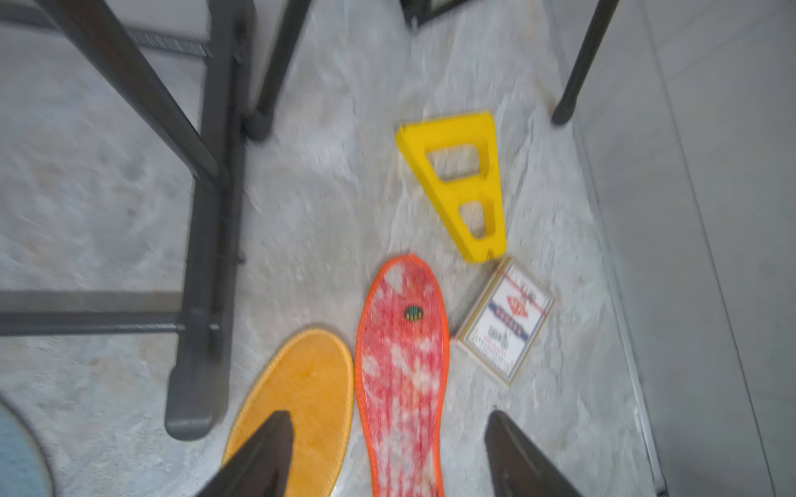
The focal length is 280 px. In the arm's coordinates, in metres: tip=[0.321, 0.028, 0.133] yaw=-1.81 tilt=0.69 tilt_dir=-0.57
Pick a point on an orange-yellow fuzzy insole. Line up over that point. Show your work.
Orange-yellow fuzzy insole: at (305, 384)
Spot straight below the gripper: (345, 363)
Error right in the picture ≈ -0.030 m
Error up in the picture ≈ -0.012 m
Picture right, in the arm's axes = (cos(yaw), sin(yaw)) = (cos(-1.81), sin(-1.81)) = (-0.237, -0.972)
Picture up, in the arm's axes = (-sin(yaw), cos(yaw)) = (0.972, -0.237)
Move = error right · picture right + error up · picture up = -0.030 · (-0.237, -0.972) + (-0.012) · (0.972, -0.237) = (-0.005, 0.032) m
New position = tip + move = (0.321, 0.028) + (-0.005, 0.032) = (0.316, 0.060) m
Length of the move = √((-0.005)² + 0.032²) = 0.032 m
Lined up before moving (within 0.02 m)? 0.032 ≥ 0.02, so no
